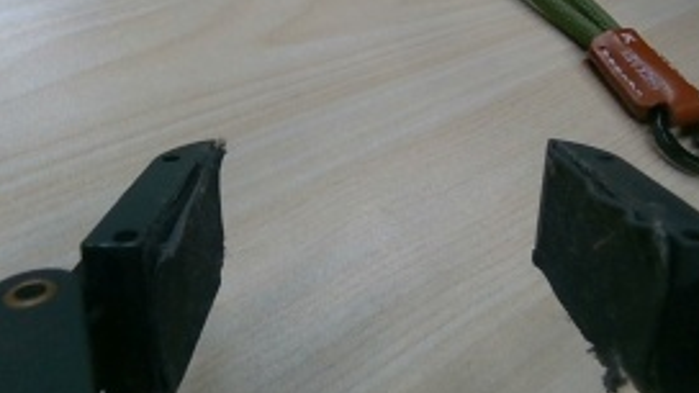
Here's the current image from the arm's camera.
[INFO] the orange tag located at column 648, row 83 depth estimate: 17.8 cm
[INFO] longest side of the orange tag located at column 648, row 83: 4.1 cm
